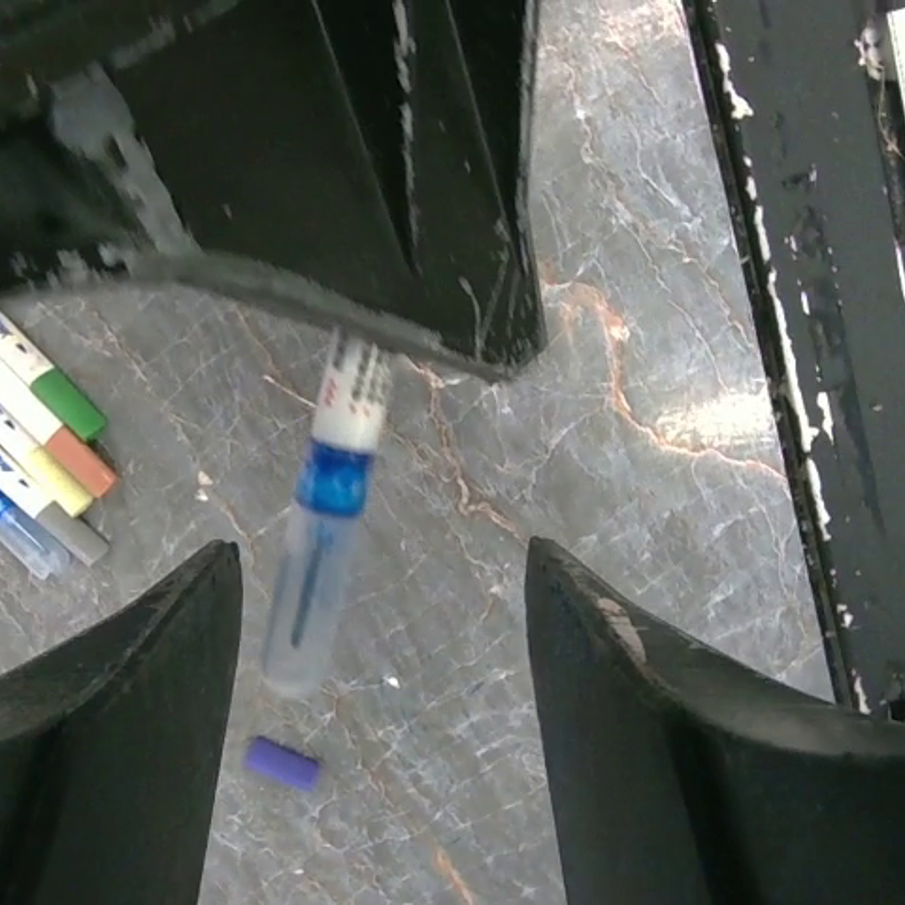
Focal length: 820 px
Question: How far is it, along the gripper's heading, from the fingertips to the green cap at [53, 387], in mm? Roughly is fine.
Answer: 142

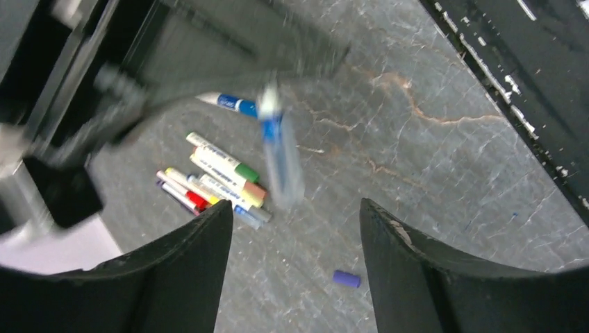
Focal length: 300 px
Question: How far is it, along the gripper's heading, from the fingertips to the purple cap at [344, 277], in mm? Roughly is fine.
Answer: 39

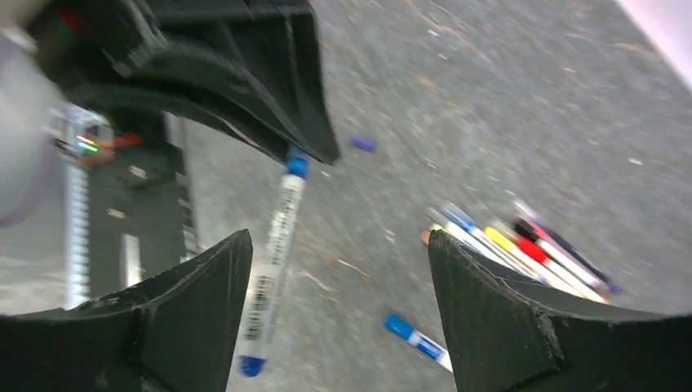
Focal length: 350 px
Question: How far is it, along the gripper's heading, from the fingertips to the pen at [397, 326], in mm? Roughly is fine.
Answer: 41

